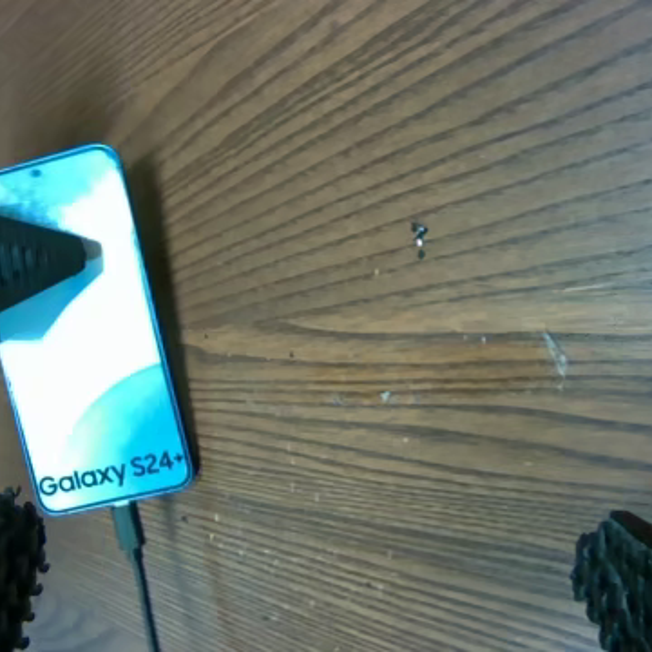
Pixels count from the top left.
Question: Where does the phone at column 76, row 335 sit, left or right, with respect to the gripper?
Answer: Left.

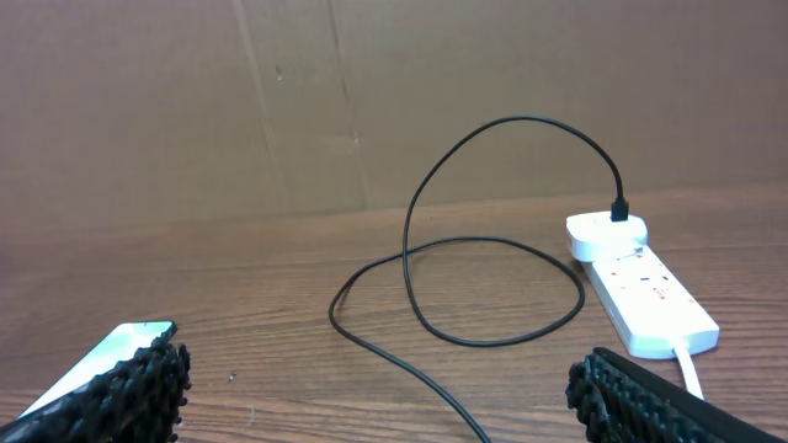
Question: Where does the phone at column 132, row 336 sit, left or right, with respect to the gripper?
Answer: Left.

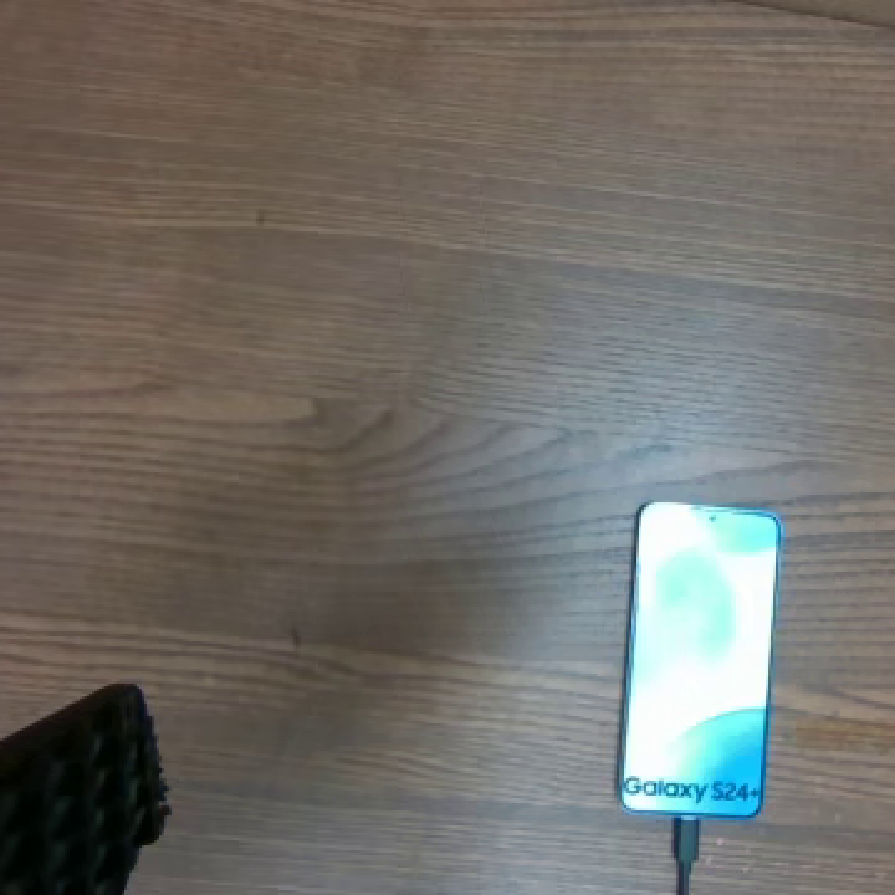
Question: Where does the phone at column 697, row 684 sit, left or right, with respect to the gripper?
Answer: Right.

